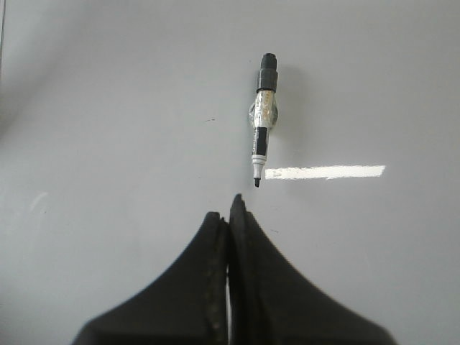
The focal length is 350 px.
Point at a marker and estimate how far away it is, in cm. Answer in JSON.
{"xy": [264, 111], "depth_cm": 34.6}
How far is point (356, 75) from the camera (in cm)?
37.3
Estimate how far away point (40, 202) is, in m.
0.37
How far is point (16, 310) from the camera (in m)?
0.35
